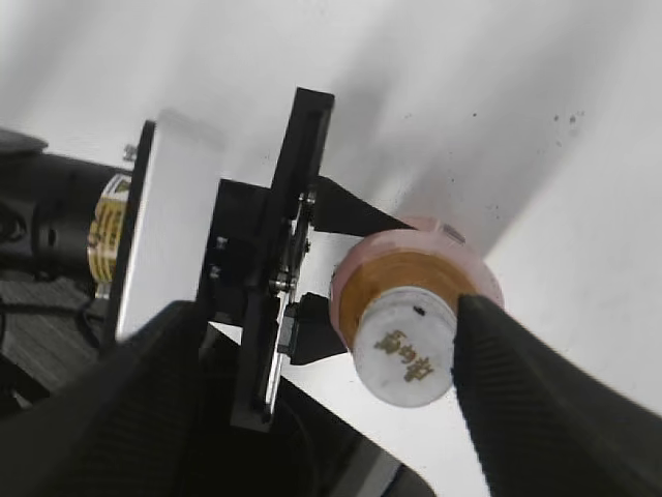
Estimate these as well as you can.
Compute the depth of pixel (288, 178) in camera coordinates. Report lengths in inches. Answer: 8.8 inches
How far from the camera would you say the cap at (405, 351) is in inches? Answer: 5.2 inches
Report the point-to-point distance between the cap at (405, 351) and pixel (240, 151). Report lengths in inches. Answer: 10.5 inches
I want the one farther from the camera, pixel (564, 35) or pixel (177, 22). Answer: pixel (177, 22)
Say the depth of pixel (502, 329). Report lengths in inches. Answer: 3.9 inches
what depth is pixel (444, 48) at
Report lengths in inches. Answer: 13.0 inches
Pixel (240, 151) further away than pixel (499, 318)? Yes or no? Answer: yes
